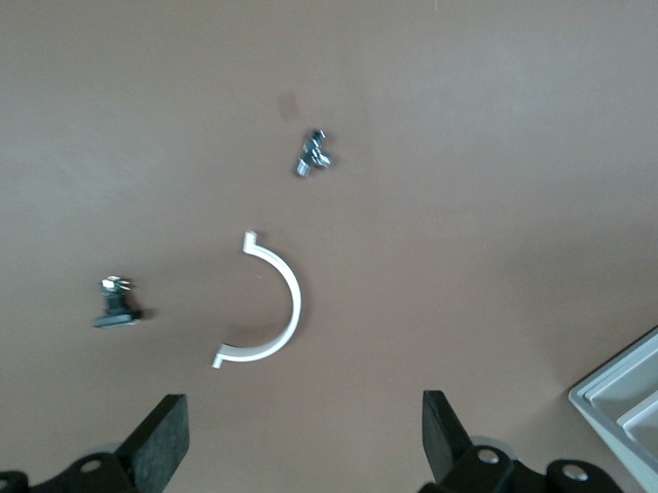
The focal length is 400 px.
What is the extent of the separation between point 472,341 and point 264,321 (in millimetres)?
295

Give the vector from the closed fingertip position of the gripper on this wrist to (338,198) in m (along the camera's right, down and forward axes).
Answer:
(0.019, -0.130, 0.357)

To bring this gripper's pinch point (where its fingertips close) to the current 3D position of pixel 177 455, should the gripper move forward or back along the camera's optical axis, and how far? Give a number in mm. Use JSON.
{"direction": "back", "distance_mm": 22}

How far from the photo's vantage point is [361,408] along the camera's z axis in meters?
0.583

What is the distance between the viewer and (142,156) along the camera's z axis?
1.661ft

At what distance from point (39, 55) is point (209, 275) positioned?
335 millimetres

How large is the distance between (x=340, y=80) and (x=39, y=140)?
15.28 inches

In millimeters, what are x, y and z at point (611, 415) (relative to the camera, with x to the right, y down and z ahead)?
(382, 225, 540)

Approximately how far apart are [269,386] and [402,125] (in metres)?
0.403

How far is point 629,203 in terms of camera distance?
1.730 feet

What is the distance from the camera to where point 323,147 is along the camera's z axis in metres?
0.507

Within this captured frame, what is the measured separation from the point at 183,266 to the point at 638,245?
62.0 cm

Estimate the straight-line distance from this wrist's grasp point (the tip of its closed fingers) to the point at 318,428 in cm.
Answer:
47.0

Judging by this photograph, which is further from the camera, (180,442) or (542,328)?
(542,328)

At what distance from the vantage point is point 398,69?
490mm

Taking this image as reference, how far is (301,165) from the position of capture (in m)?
0.499

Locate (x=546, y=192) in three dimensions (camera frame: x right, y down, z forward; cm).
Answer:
(28.3, -7.7, 52.3)

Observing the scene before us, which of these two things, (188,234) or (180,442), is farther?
(188,234)

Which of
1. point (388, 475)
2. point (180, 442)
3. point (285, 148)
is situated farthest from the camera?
point (388, 475)

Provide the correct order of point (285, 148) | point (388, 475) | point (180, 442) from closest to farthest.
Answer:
point (180, 442), point (285, 148), point (388, 475)

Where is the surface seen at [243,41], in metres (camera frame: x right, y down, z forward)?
(-0.108, -0.255, 0.481)

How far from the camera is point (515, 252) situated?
21.22 inches

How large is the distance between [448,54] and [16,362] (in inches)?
28.17

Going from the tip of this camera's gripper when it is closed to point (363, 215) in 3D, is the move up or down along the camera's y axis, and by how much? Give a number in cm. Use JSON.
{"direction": "up", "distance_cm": 10.9}

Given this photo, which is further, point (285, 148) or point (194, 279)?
point (194, 279)

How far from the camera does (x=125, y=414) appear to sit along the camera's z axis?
1.897 feet

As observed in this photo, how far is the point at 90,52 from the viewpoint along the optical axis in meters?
0.481
